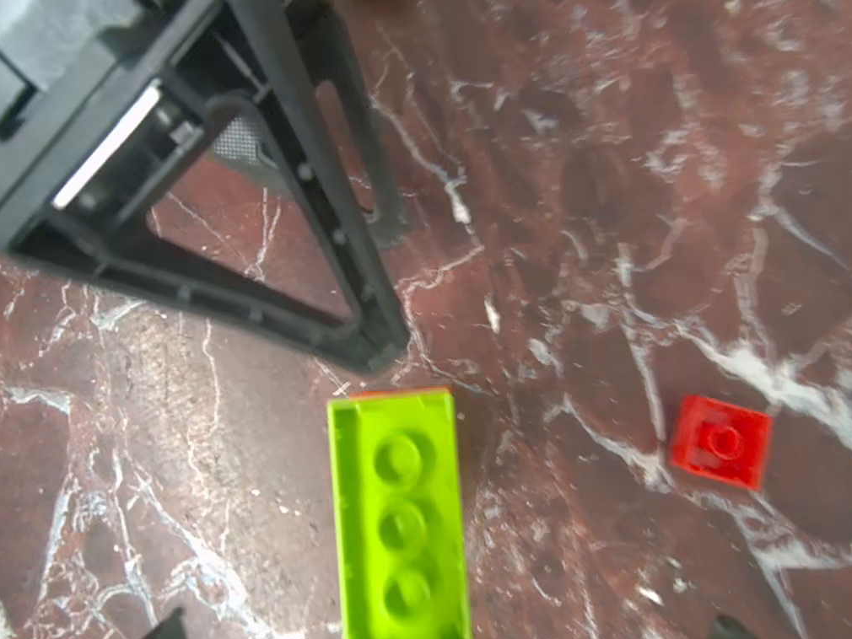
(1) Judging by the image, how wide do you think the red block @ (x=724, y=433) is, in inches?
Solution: 1.5 in
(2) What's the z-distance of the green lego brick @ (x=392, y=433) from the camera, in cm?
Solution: 14.6 cm
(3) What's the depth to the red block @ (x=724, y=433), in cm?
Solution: 25.4 cm
